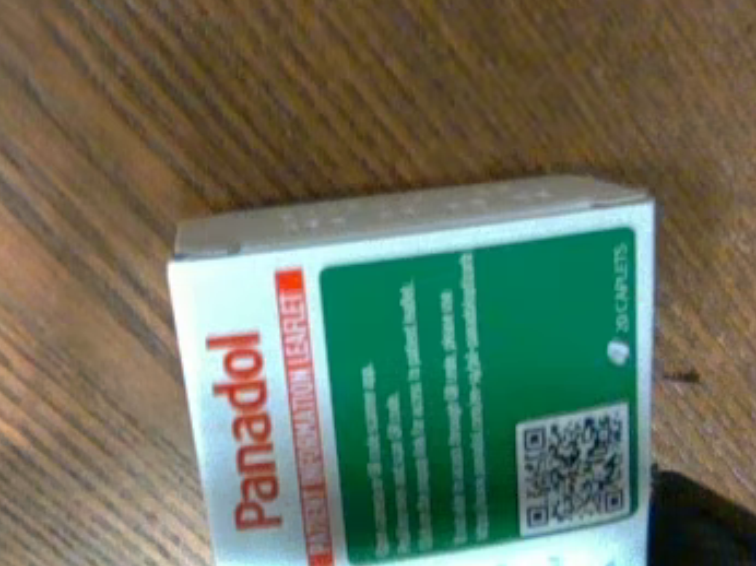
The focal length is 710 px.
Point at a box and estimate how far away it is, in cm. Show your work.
Location: (414, 326)
Opposite edges: (191, 415), (647, 415)
Size in pixels = 647 − 191 = 456 px
True size ≈ 4.9 cm
Depth = focal length × true size ÷ size in pixels = 710 × 4.9 ÷ 456 = 7.6 cm
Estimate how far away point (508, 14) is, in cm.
9.4
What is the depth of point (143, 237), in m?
0.094
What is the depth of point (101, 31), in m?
0.088
